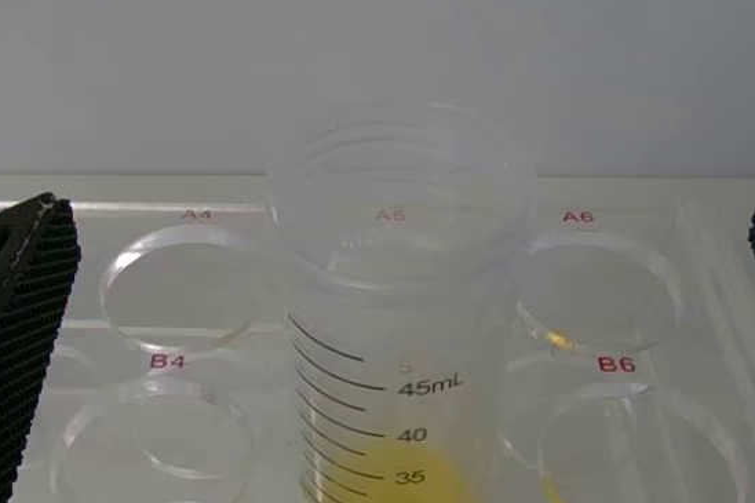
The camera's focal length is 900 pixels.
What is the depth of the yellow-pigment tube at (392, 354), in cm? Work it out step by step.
True span ≈ 2.7 cm
Opposite edges: (287, 354), (503, 354)
Apparent span = 503 − 287 = 216 px
Distance from the camera = focal length × true span / apparent span = 900 × 2.7 / 216 = 11.2 cm
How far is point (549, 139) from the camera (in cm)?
28.7
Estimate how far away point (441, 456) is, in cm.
11.6
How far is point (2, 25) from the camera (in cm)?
25.9
